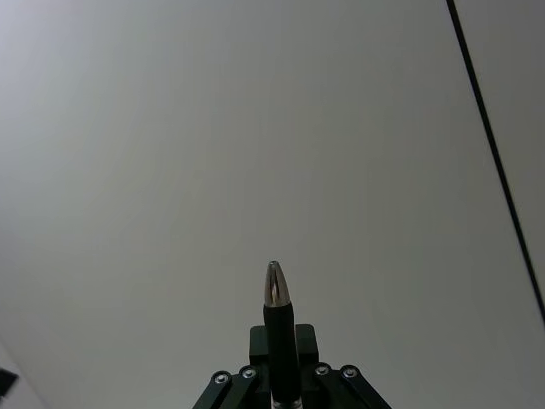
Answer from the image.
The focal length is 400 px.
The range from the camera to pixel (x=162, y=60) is 39.8 centimeters.
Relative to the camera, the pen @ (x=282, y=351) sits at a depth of 14.1 centimeters.
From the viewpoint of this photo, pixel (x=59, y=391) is 76.6 centimeters away.
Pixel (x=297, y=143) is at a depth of 36.8 centimeters.
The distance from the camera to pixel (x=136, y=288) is 54.0 centimeters.
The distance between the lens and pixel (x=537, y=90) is 27.9 centimeters.
